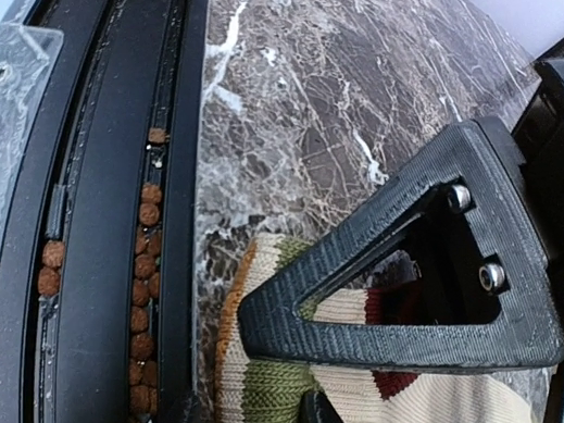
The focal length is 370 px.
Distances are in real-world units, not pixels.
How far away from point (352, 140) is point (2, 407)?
0.172 metres

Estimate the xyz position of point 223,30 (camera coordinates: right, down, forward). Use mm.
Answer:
(-27, -86, 162)

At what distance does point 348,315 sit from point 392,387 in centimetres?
3.4

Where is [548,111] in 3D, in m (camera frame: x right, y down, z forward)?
(0.066, -0.025, 0.074)

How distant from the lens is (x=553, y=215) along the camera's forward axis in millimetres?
73

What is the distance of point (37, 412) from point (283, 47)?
18.5 cm

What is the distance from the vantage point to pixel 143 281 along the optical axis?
112 mm

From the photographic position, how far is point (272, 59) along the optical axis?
170 mm

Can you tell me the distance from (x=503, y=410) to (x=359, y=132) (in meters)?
0.167

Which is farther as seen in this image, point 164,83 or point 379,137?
point 379,137

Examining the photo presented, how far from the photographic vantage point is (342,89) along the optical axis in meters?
0.187

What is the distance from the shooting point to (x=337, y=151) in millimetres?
165

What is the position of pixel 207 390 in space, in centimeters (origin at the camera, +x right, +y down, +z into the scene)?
(-2.1, 5.3, 9.9)

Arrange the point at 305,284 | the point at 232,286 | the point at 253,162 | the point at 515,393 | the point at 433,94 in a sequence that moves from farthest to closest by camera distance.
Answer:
the point at 433,94 > the point at 515,393 > the point at 253,162 > the point at 232,286 > the point at 305,284

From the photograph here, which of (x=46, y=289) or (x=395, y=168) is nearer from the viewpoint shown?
(x=46, y=289)

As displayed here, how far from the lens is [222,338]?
10.0 centimetres

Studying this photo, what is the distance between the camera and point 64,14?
123 mm

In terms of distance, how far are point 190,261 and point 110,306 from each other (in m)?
0.029

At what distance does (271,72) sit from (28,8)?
0.372ft

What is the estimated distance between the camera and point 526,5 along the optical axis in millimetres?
530

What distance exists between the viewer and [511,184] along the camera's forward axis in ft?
0.260

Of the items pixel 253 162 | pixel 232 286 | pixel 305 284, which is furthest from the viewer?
pixel 253 162

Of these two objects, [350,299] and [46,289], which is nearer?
[46,289]
